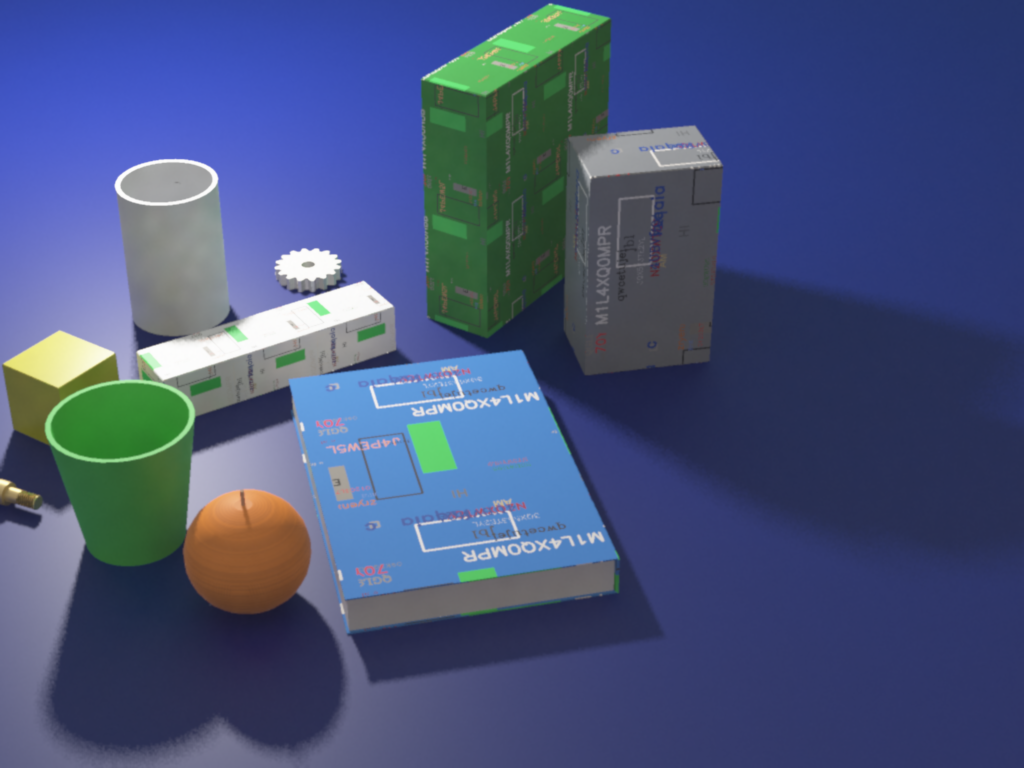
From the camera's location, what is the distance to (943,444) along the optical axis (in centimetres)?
124.6

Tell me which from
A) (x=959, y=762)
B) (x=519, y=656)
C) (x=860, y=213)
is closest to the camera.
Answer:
(x=959, y=762)

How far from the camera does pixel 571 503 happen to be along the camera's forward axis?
114.4cm

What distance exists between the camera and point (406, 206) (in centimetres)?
153.9

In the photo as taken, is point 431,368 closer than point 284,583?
No

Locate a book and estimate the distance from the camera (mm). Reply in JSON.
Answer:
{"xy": [447, 492], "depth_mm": 1153}

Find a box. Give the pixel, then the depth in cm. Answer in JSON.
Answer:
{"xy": [641, 248], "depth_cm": 126.9}

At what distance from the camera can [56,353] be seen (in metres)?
1.241

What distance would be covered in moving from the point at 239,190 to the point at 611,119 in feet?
1.169

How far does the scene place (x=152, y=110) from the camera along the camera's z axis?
1.701m

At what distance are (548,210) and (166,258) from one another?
28.7 centimetres

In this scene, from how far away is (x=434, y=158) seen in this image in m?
1.306

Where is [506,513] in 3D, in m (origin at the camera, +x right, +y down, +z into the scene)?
(-0.003, 0.080, 1.135)

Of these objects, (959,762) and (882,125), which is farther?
(882,125)

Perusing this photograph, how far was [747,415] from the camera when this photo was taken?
127.5 centimetres

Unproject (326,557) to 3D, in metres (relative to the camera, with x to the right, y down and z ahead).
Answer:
(-0.116, 0.108, 1.140)

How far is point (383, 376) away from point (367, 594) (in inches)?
9.30

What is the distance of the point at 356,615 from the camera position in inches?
42.34

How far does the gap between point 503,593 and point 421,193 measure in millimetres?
553
